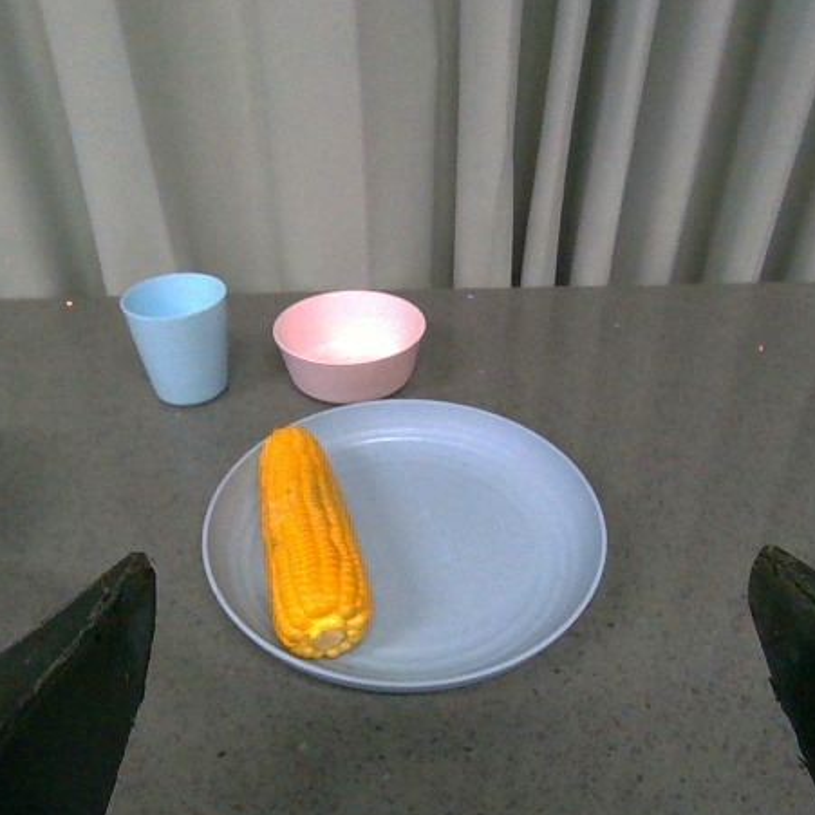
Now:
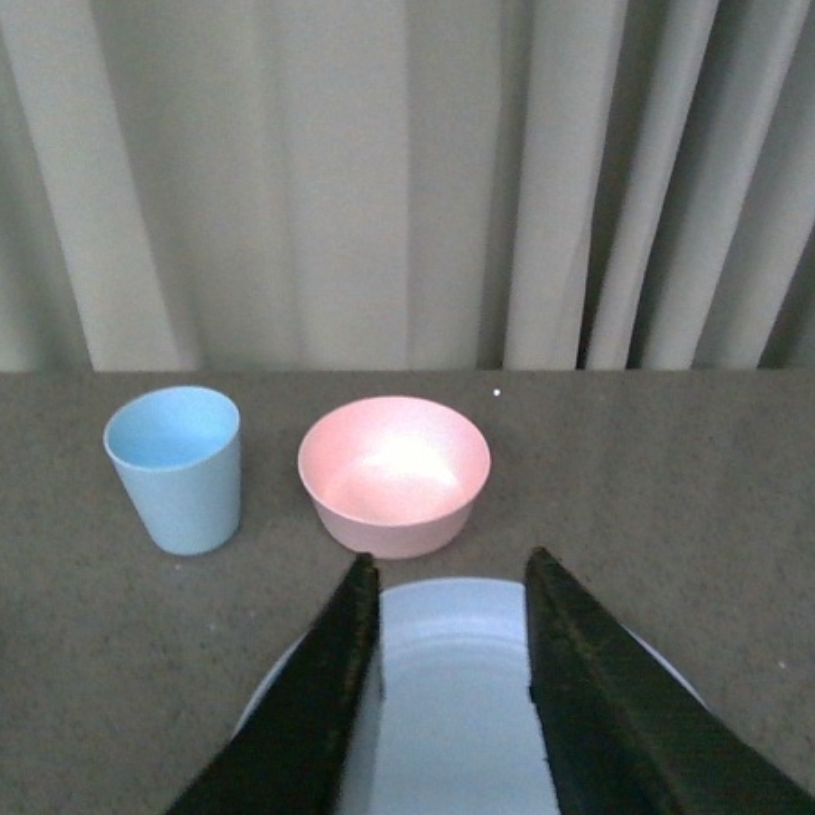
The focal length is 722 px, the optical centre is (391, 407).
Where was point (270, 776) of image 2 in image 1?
on the gripper
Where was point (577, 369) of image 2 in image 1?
[512, 284]
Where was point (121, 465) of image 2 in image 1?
[134, 317]
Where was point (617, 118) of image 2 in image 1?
[526, 67]
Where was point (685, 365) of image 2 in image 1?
[603, 281]
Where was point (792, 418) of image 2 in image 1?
[687, 314]
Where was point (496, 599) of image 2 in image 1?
[424, 415]
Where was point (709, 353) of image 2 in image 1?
[624, 273]
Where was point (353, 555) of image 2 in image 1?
[317, 403]
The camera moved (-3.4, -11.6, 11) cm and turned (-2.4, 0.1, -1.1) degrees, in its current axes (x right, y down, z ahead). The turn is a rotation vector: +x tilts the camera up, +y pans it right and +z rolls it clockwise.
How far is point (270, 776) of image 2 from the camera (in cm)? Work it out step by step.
In image 1: it moves with the camera, so can't triangulate
Depth by eye ~ 6.1 cm
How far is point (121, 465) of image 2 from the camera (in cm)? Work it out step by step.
In image 1: (134, 317)
Lens distortion: small
Corrected for the turn = (134, 317) rotated by (2.4, -0.1, 1.1) degrees = (133, 281)
Shift in y = 281 - 465 = -184 px
Pixels from centre = 281 - 407 = -126 px
Depth = (focal length * move down - pixels from centre * move ahead) / shift = (722 * (-11.6) - (-126) * 11) / (-184) = (-8375.2 - (-1386)) / (-184) = -6989.2 / (-184) = 38.0 cm
